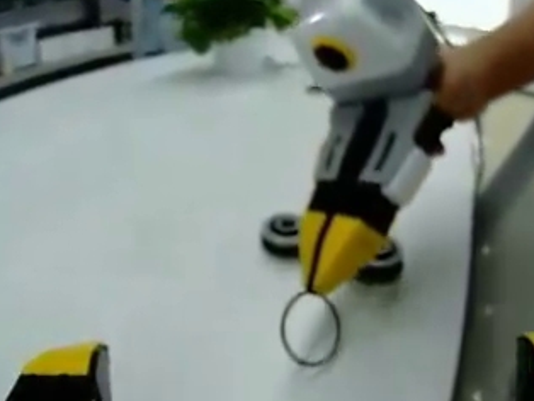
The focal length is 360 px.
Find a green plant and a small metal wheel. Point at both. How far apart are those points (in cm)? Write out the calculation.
Green plant: pixel (220, 7), depth ≈ 81.2 cm
Small metal wheel: pixel (281, 231), depth ≈ 27.9 cm
Difference in the image plane ≈ 50.6 cm
Depth difference = 81.2 − 27.9 = 53.3 cm
Distance = √(difference in the image plane² + depth difference²) = √(50.6² + 53.3²) = 73.5 cm
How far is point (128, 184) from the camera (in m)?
0.373
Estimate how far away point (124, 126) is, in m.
0.547
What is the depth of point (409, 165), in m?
0.192
